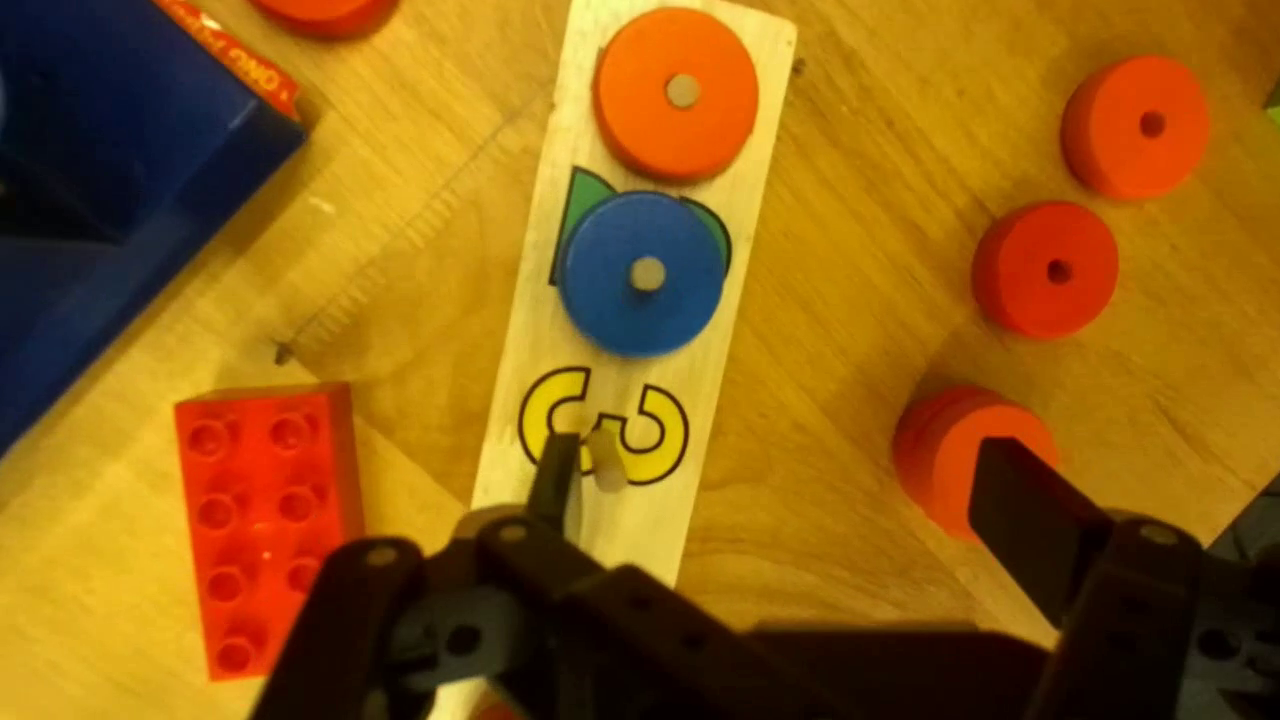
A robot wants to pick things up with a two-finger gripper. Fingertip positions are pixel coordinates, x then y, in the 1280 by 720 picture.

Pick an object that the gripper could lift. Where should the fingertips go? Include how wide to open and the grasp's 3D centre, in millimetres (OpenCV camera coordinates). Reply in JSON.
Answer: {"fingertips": [[940, 217], [1129, 323]], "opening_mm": 65, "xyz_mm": [106, -25, 198]}

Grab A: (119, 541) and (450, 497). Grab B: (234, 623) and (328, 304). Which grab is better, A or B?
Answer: A

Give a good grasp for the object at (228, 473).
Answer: [[165, 531], [408, 505]]

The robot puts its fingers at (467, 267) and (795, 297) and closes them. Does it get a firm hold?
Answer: Yes

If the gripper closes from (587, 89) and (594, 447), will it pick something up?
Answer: No

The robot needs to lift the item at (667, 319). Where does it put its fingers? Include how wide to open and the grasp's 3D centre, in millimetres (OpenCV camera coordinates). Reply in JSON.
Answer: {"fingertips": [[517, 269], [753, 271]], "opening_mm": 56, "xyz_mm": [-1, -22, 173]}

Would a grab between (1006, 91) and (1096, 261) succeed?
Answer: No

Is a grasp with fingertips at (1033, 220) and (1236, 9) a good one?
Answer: No

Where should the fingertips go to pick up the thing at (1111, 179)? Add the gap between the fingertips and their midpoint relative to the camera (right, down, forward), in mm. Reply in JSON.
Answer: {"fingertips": [[1021, 114], [1222, 152]], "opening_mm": 62, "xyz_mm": [129, -62, 197]}

